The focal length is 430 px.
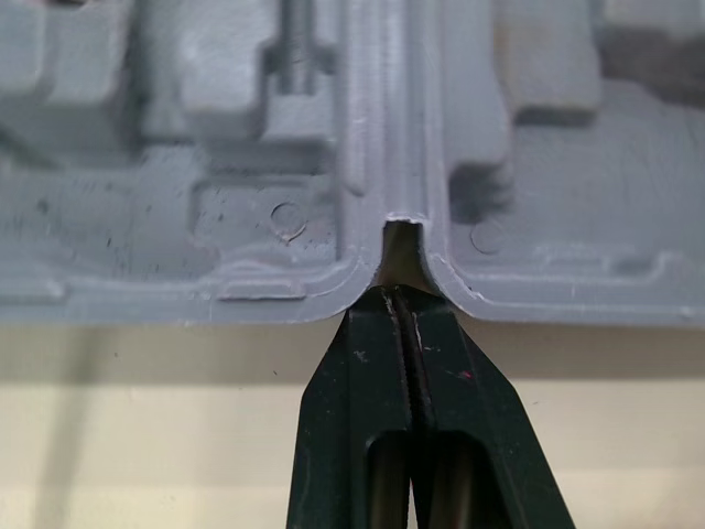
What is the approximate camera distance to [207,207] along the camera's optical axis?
9.9cm

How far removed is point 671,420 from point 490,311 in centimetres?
6.2

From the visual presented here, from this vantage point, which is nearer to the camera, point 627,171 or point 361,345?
point 361,345

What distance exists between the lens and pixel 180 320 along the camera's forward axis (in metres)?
0.077

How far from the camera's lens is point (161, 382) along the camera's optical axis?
9.4 centimetres

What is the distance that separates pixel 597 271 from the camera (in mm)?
89

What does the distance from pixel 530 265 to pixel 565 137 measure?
35 mm

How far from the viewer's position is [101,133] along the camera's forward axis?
89mm

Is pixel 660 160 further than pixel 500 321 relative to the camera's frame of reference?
Yes

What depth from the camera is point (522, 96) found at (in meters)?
0.095

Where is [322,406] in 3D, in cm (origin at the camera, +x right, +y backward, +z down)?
(-0.5, -6.2, 2.0)

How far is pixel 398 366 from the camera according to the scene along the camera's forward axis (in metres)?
0.065

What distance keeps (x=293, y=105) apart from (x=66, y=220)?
0.188 ft

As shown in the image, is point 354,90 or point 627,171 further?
point 627,171

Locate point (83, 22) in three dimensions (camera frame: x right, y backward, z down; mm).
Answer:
(-52, -81, -46)

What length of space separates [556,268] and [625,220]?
0.025 metres

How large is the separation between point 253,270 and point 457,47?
0.192 ft

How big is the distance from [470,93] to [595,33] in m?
0.041

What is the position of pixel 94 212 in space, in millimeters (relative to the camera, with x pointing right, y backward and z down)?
(-60, -97, -12)

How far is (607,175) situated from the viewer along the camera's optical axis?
0.337ft

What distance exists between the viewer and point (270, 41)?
0.085 metres
